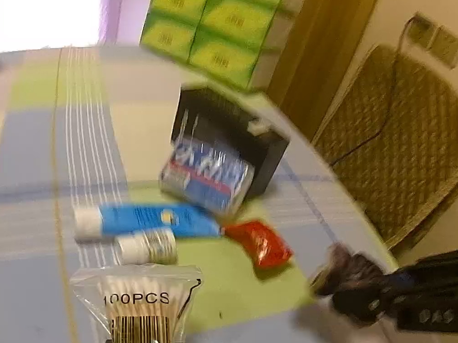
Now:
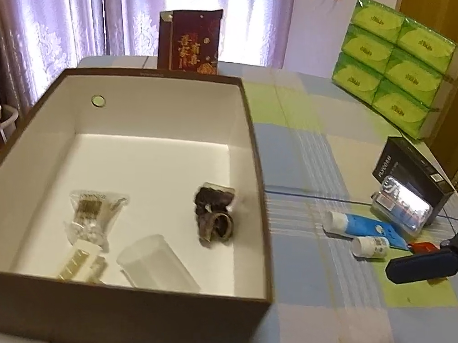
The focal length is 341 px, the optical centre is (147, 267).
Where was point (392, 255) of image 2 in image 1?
[189, 251]
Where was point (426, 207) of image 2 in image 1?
[242, 171]
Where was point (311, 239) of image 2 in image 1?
[49, 255]
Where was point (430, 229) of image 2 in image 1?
[263, 200]
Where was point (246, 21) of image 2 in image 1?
[73, 4]
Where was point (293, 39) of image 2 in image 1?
[124, 15]
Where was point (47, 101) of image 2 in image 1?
out of view
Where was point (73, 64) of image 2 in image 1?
out of view
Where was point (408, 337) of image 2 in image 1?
out of view
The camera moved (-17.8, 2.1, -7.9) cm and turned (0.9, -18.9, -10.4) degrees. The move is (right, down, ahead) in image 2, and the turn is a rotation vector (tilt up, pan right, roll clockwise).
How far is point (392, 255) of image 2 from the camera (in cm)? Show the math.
Match in image 1: (189, 251)
Lens distortion: too large to triangulate
Depth by eye ≈ 35.2 cm
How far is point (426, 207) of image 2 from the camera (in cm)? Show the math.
Match in image 1: (242, 171)
Lens distortion: too large to triangulate
Depth by eye ≈ 33.4 cm
